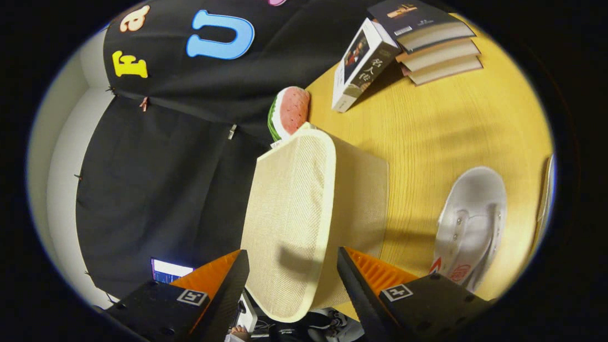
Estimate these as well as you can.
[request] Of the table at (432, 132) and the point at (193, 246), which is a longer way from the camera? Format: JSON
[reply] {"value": "point at (193, 246)"}
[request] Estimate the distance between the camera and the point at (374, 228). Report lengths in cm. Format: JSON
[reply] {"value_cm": 24.0}
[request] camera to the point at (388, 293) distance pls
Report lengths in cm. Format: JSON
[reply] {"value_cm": 6.3}
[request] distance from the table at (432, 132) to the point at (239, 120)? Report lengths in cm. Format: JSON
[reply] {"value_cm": 107.5}
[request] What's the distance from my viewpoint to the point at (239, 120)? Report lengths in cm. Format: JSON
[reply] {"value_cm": 106.3}
